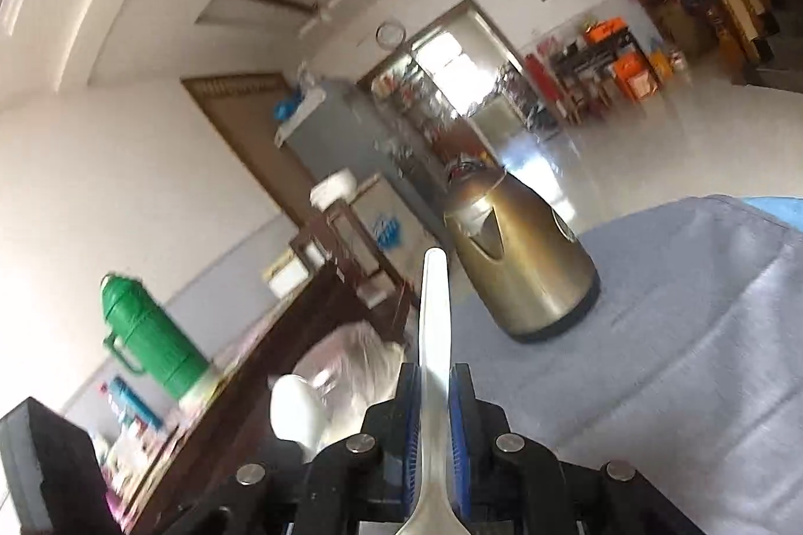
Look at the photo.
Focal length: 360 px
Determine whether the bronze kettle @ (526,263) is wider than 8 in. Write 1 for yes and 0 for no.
0
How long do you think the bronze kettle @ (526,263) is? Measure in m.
0.229 m
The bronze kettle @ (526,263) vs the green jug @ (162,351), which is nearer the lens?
the bronze kettle
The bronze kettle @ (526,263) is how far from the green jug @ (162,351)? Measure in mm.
699 mm
